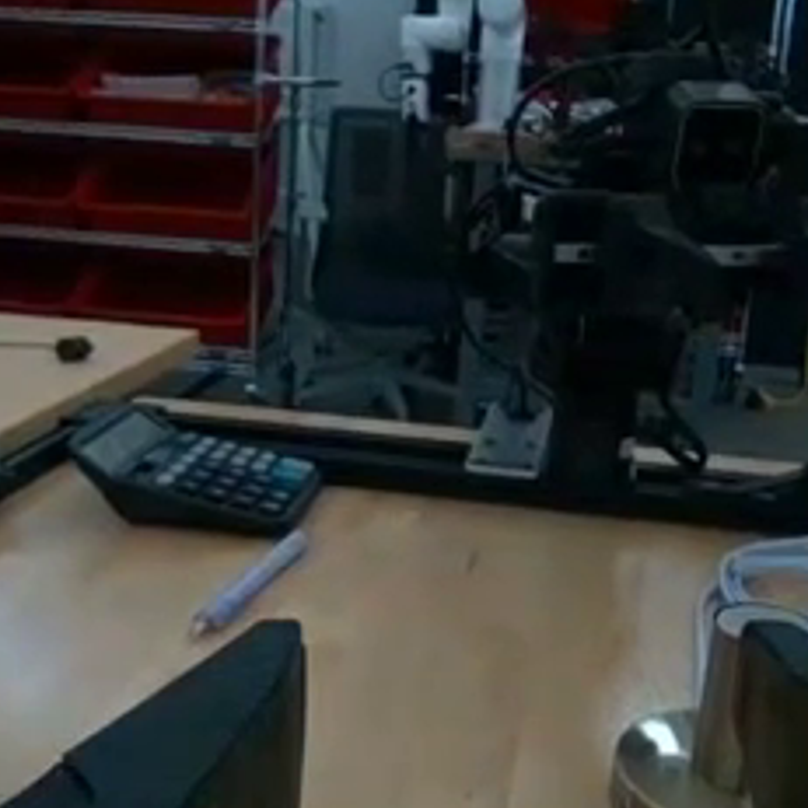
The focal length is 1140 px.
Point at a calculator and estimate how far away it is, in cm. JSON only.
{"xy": [176, 473], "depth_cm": 69.6}
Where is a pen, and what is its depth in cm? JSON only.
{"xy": [246, 589], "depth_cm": 58.6}
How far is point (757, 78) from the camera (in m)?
0.59
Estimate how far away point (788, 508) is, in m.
0.73
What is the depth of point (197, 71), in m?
3.19
